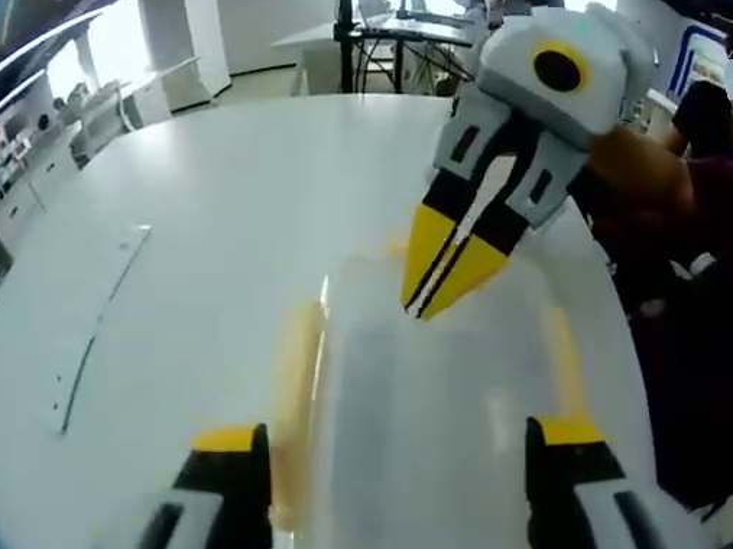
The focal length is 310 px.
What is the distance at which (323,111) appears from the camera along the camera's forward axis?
0.519 metres

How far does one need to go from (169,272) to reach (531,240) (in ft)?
1.293

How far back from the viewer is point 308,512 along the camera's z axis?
0.151m

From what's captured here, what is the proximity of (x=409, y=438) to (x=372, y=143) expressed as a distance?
15.31 inches

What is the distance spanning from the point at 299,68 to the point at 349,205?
77.66 inches

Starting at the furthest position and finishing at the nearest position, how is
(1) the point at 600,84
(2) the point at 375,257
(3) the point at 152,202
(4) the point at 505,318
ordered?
(3) the point at 152,202 > (2) the point at 375,257 > (4) the point at 505,318 > (1) the point at 600,84

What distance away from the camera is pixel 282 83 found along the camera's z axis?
3.131 m

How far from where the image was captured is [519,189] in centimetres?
13.1

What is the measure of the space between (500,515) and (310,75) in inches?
98.13

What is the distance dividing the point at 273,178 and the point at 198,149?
240 millimetres

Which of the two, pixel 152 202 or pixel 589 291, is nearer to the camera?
pixel 589 291

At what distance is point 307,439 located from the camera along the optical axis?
184 mm

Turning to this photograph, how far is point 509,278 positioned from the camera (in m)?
0.261

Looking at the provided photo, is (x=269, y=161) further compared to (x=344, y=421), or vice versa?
(x=269, y=161)

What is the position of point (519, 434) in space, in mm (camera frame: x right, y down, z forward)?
(107, 114, 175)

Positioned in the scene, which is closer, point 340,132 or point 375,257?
point 375,257

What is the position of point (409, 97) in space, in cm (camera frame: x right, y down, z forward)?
(8.4, -37.2, 55.9)

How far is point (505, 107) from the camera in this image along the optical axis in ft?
0.445

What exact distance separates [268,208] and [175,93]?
4065 mm

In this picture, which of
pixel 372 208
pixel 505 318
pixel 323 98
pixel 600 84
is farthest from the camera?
pixel 323 98

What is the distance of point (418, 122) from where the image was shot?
1.553 ft

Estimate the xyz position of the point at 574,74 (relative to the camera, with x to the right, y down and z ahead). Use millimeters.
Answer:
(88, -89, 88)

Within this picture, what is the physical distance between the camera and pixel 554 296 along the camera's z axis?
246 millimetres
